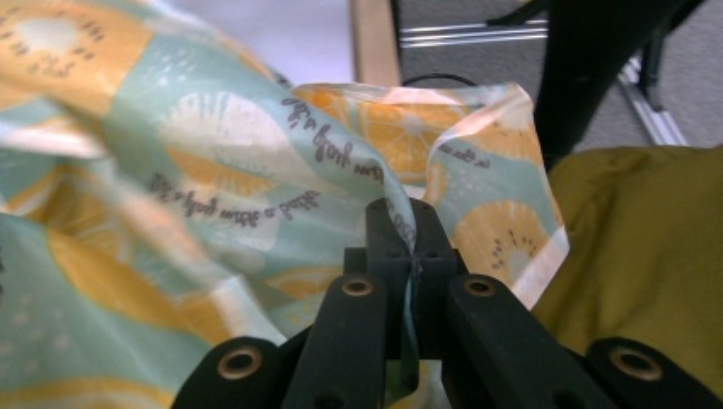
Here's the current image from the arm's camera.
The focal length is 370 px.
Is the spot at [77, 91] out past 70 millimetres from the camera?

yes

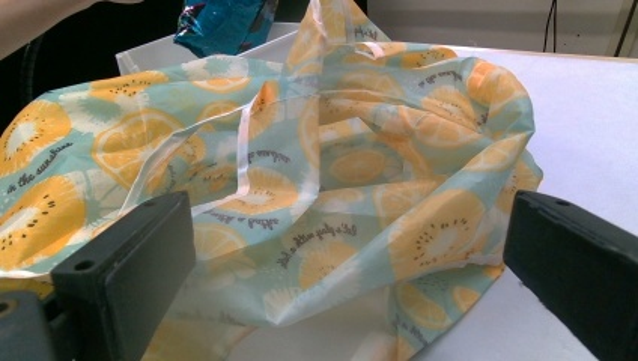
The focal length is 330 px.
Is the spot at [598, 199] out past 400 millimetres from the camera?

no

